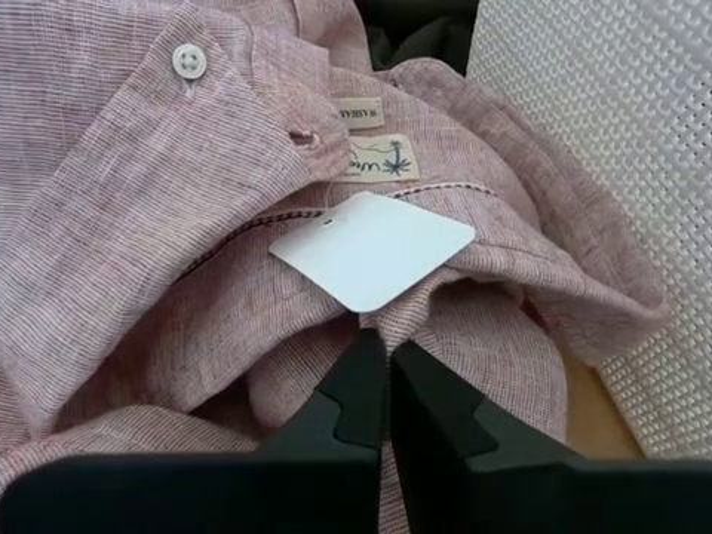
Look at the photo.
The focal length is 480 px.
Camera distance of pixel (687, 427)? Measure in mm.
168 mm
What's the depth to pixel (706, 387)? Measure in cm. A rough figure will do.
16 cm
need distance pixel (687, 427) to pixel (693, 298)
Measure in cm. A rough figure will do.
5 cm
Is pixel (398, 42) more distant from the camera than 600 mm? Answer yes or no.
No
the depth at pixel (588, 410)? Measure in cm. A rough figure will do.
20 cm
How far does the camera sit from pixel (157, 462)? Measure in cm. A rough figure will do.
3 cm
